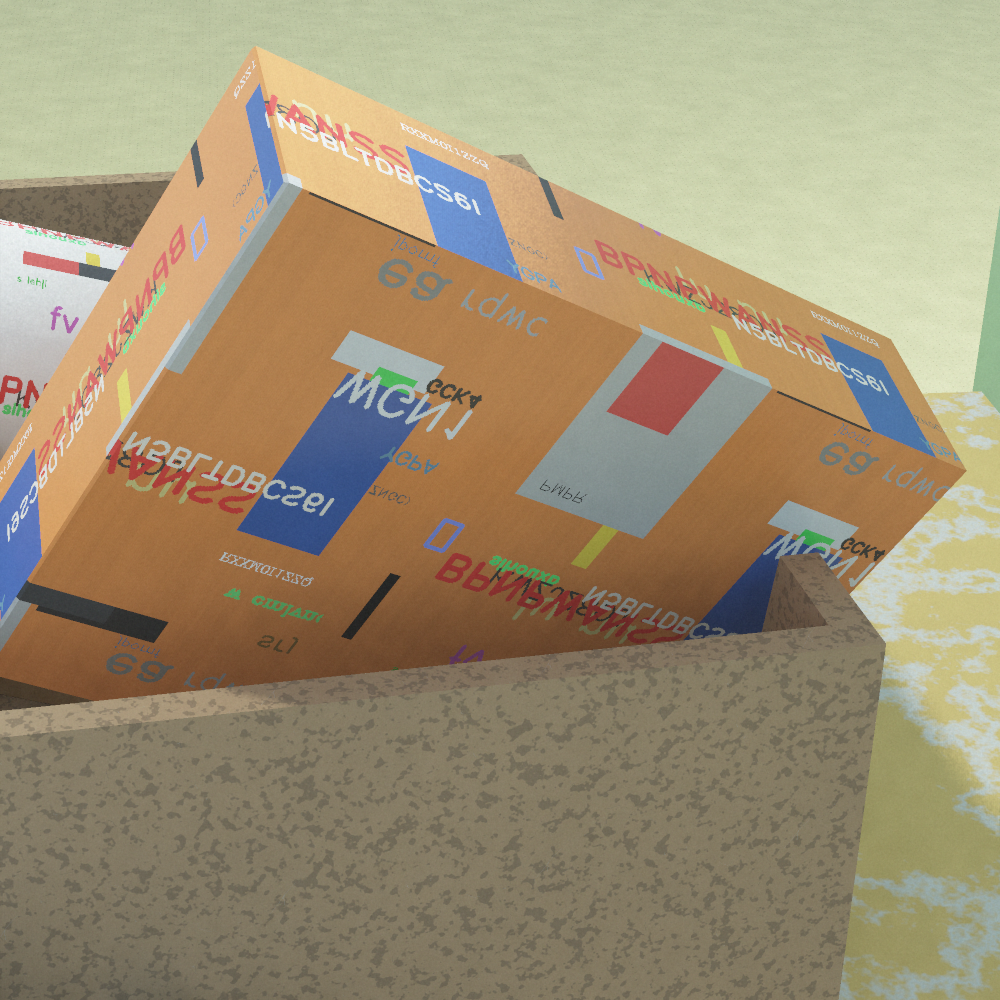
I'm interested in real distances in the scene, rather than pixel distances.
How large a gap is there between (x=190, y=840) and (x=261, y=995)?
5.4 centimetres

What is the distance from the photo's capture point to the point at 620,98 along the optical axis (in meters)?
3.696

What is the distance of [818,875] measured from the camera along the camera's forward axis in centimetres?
53.2

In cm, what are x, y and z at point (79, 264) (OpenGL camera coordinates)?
(-13.5, 7.6, -63.6)

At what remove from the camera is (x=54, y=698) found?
0.761m

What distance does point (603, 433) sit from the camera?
0.495 metres

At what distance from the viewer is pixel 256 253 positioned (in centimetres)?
43.6

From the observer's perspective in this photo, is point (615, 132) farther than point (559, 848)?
Yes

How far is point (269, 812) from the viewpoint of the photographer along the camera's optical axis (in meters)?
0.482

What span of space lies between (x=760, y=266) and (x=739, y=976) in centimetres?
246.7

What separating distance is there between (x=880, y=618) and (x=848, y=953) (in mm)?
219

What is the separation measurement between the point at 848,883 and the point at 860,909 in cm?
14.3

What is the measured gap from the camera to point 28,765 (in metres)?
0.461

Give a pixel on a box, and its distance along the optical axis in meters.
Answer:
[427, 423], 0.480 meters

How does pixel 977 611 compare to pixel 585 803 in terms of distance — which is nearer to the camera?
pixel 585 803

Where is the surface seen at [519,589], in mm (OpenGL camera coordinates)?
(5, -24, -526)

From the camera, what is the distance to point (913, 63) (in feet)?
12.983

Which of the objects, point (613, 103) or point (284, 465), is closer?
point (284, 465)
